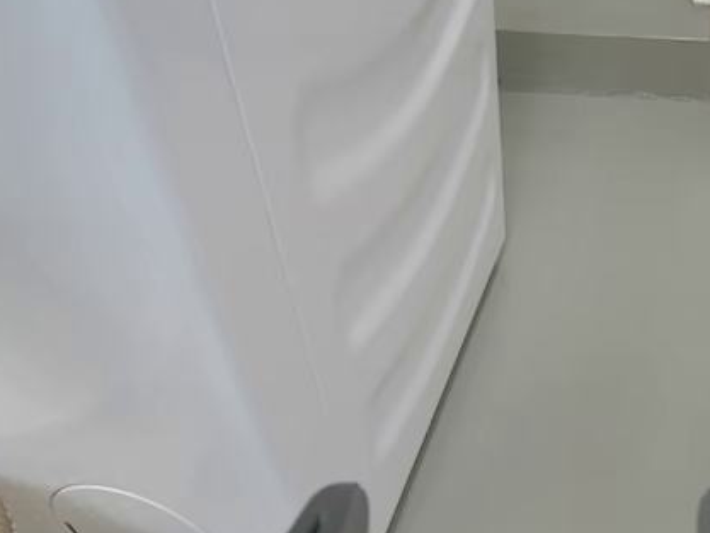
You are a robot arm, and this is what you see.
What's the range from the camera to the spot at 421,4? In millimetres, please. 480 mm
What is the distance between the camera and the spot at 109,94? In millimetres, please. 280 mm
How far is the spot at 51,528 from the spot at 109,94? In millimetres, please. 308 mm
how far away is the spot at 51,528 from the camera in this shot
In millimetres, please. 492 mm
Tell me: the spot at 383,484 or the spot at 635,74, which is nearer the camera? the spot at 383,484
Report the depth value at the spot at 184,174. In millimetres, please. 302 mm
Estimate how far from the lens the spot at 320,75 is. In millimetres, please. 382 mm
